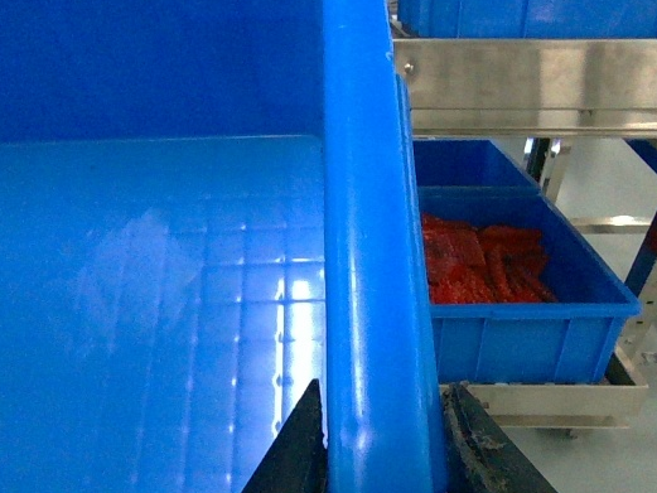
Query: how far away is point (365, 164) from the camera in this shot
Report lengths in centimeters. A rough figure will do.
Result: Approximately 10 cm.
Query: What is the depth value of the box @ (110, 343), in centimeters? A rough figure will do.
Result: It's roughly 25 cm from the lens.
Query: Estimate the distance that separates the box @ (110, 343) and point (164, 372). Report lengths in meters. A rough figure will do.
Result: My estimate is 0.03 m.
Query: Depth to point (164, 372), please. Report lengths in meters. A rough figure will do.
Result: I'd say 0.24 m.
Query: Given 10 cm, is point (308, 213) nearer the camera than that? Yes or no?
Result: no
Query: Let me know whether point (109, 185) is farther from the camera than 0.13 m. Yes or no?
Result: yes
